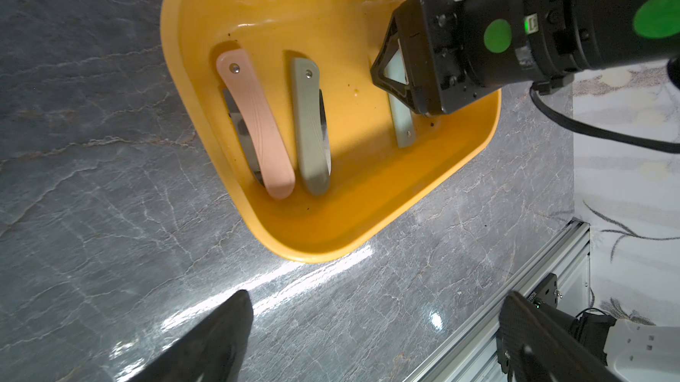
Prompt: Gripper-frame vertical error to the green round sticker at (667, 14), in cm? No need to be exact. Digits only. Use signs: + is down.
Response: -9

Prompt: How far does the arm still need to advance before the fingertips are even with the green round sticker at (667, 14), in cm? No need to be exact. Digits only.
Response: 4

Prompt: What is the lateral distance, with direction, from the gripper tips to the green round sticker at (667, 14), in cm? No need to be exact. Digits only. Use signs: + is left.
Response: -10

